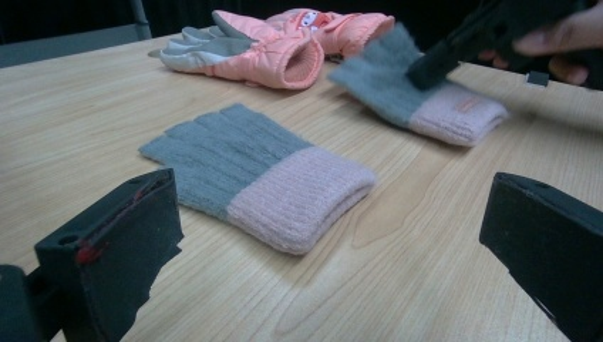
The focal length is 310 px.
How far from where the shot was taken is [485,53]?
0.244 metres

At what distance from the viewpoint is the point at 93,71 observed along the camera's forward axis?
37.1 centimetres

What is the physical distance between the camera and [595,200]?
0.198m

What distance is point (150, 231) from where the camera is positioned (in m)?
0.075

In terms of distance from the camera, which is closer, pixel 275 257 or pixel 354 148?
pixel 275 257

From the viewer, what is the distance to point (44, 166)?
0.217m

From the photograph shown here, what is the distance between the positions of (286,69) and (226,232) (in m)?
0.203

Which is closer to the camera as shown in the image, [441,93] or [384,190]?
[384,190]

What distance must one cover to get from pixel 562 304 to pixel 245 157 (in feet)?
0.575

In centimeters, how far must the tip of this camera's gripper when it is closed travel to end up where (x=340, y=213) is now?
6.5

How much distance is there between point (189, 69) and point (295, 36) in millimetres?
129

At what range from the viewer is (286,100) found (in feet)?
1.021

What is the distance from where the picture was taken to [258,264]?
0.505 ft

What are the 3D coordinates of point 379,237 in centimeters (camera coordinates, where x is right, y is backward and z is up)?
(4.3, -17.0, -3.6)

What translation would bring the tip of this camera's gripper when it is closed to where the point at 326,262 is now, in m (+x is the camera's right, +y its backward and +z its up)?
(0.003, -0.042, -0.039)

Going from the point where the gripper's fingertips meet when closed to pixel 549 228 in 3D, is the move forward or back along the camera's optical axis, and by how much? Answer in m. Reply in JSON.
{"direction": "back", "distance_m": 0.045}

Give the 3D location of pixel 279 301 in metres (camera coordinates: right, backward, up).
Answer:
(-0.010, -0.138, -0.058)

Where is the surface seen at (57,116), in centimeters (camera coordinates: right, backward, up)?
(-22.1, -27.8, 5.0)

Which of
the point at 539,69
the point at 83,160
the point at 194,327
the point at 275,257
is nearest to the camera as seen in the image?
the point at 194,327

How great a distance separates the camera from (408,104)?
26.6 cm

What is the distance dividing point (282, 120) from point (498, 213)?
0.700ft

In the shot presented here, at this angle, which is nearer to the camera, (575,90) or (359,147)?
(359,147)

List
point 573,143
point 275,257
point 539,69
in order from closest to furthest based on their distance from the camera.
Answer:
1. point 275,257
2. point 573,143
3. point 539,69

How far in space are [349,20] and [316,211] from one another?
1.013 feet

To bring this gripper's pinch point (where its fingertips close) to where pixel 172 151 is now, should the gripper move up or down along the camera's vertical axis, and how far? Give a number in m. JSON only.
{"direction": "up", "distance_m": 0.021}

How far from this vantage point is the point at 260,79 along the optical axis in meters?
0.315

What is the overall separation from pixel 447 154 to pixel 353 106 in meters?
0.104
